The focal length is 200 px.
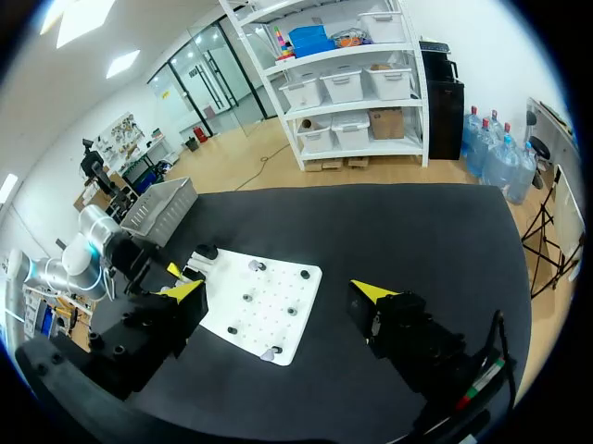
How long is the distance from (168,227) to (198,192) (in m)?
2.048

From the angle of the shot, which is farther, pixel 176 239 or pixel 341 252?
pixel 176 239

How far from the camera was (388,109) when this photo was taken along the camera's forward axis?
1.227m

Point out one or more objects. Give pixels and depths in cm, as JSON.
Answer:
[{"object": "grey box", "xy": [168, 204], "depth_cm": 50.1}]

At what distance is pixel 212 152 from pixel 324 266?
3.511 metres

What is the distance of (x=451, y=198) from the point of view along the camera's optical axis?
0.268 metres

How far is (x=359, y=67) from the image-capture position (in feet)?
3.754

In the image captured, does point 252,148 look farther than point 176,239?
Yes

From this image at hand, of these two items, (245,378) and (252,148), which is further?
(252,148)

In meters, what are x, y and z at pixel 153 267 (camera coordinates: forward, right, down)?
(0.455, -0.375, 0.149)

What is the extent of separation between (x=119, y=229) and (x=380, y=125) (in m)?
1.745

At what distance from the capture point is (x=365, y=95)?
118.5 centimetres

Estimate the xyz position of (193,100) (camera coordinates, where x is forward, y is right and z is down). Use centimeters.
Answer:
(337.4, -198.2, -251.3)

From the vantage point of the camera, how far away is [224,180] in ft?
7.574

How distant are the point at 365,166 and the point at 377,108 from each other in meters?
0.527

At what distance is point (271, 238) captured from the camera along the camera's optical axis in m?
0.375

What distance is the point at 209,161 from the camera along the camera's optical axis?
2982mm

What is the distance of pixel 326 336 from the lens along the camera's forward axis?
0.219 m
